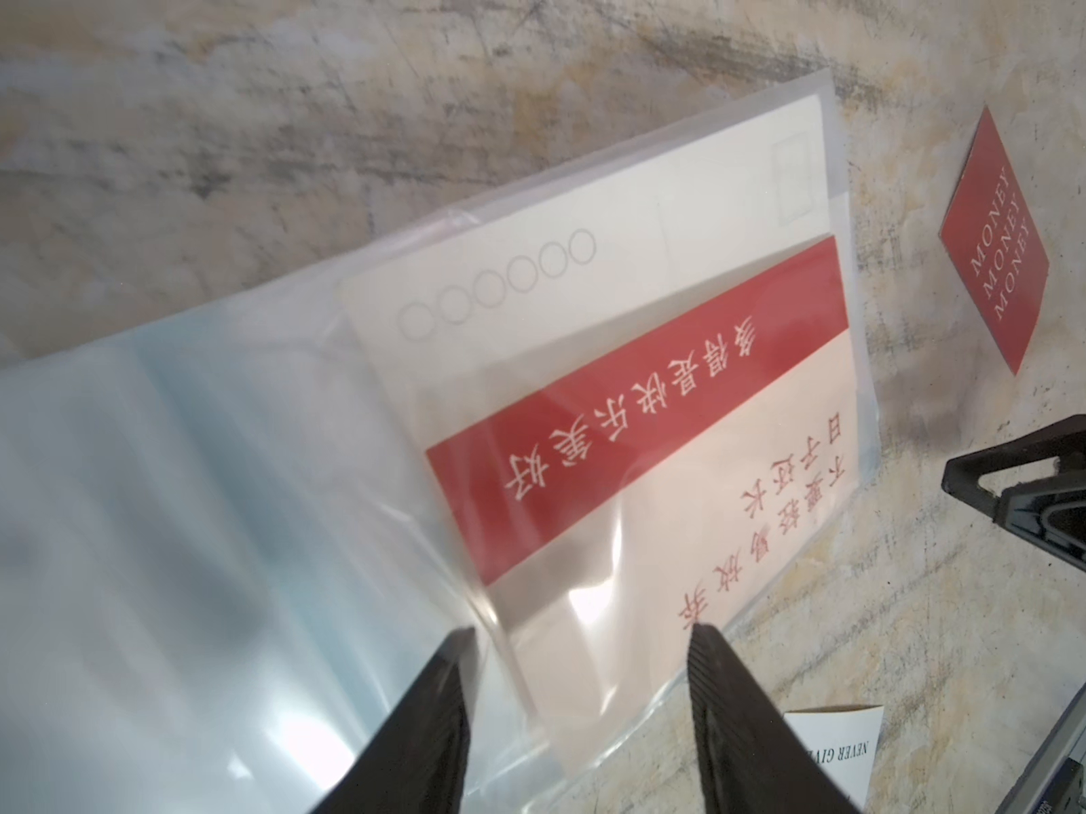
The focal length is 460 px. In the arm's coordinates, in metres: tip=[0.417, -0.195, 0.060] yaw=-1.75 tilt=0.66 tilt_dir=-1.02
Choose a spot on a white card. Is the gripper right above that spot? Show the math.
White card: pixel (832, 741)
Spot straight below the gripper: (561, 627)
Gap right in the picture ~ 0.171 m
Gap up in the picture ~ -0.118 m
Picture right, in the arm's axes = (cos(yaw), sin(yaw)) = (cos(-1.75), sin(-1.75)) = (-0.178, -0.984)
Picture up, in the arm's axes = (-sin(yaw), cos(yaw)) = (0.984, -0.178)
Move = gap right * picture right + gap up * picture up = 0.171 * (-0.178, -0.984) + (-0.118) * (0.984, -0.178) = (-0.147, -0.147) m
Target = tip + move = (0.417, -0.195) + (-0.147, -0.147) = (0.270, -0.342) m
Length of the move = sqrt((-0.147)**2 + (-0.147)**2) = 0.208 m
Lined up (within 0.02 m)? 0.208 >= 0.02, so no
